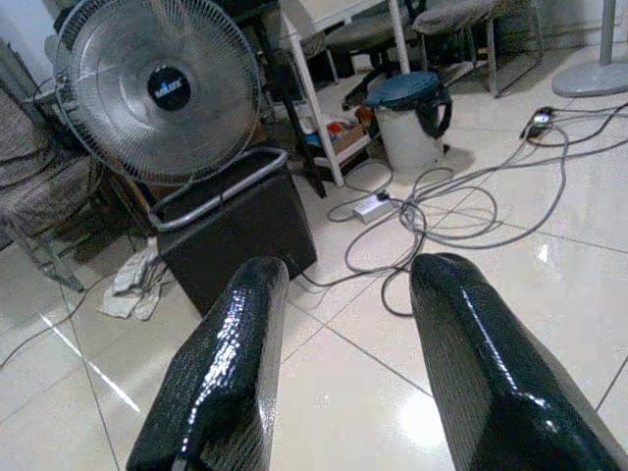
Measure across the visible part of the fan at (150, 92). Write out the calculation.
True size ≈ 44.8 cm
Edges: (56, 92), (259, 92)
Apparent size = 259 − 56 = 203 px
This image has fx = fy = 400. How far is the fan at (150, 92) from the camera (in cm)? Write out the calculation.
Distance = focal length × true size / apparent size = 400 × 44.8 / 203 = 88.3 cm
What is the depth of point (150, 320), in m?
1.214
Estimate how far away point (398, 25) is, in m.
1.462
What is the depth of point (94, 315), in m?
1.329
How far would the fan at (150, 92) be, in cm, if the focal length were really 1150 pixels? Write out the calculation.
Distance = focal length × true size / apparent size = 1150 × 44.8 / 203 = 253.8 cm
